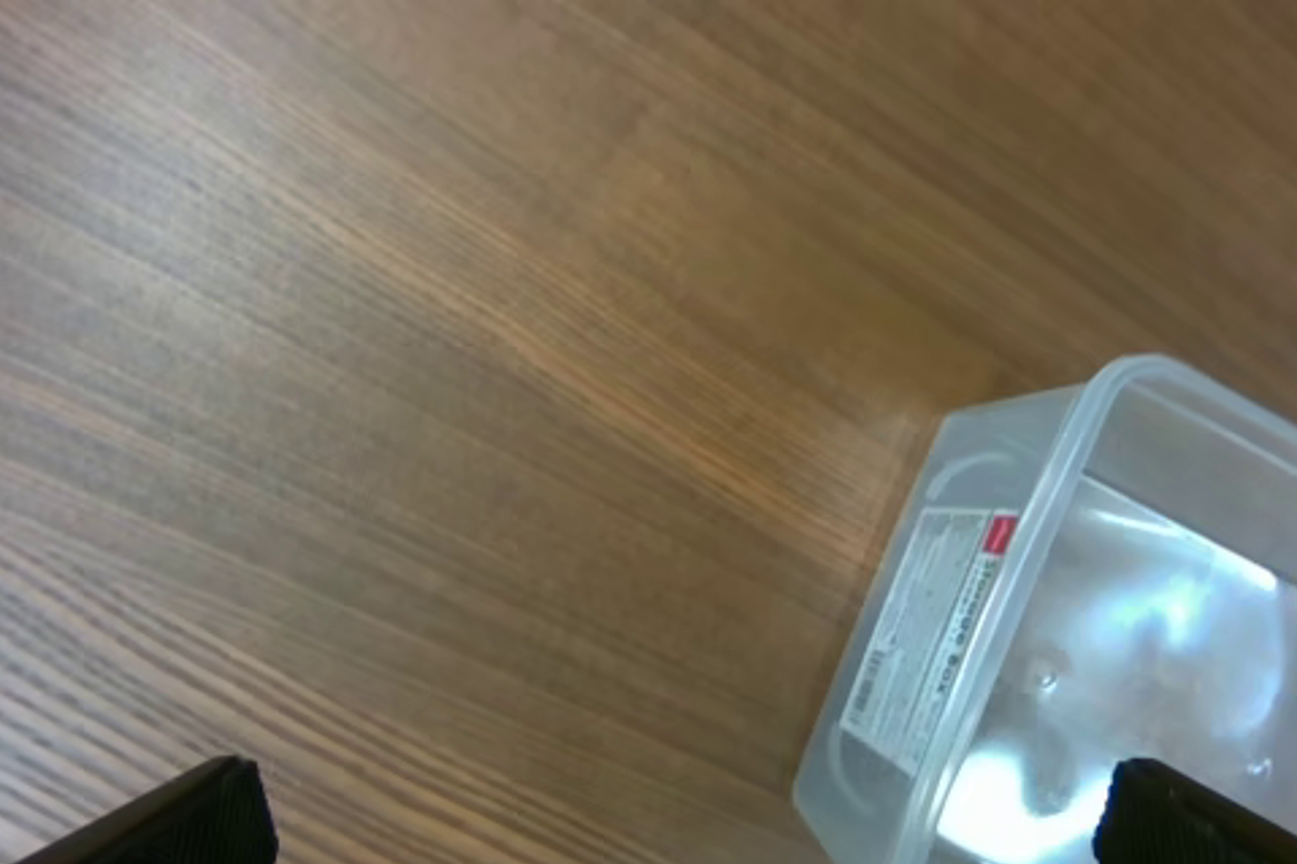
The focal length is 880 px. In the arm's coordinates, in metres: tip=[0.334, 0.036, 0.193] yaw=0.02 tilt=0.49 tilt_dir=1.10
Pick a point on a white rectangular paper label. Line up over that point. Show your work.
White rectangular paper label: at (957, 543)
Going straight down, the gripper lands at: (536, 571)
Error right in the image ~ 0.127 m
Error up in the image ~ 0.013 m
Image right, in the arm's axes = (cos(yaw), sin(yaw)) = (cos(0.02), sin(0.02)) = (1.000, 0.020)
Image up, in the arm's axes = (-sin(yaw), cos(yaw)) = (-0.020, 1.000)
Move = error right * image right + error up * image up = 0.127 * (1.000, 0.020) + 0.013 * (-0.020, 1.000) = (0.127, 0.016) m
Goal = tip + move = (0.334, 0.036) + (0.127, 0.016) = (0.461, 0.052) m
Length of the move = sqrt(0.127**2 + 0.016**2) = 0.128 m
Lined up before the move (within 0.02 m)? 0.128 >= 0.02, so no
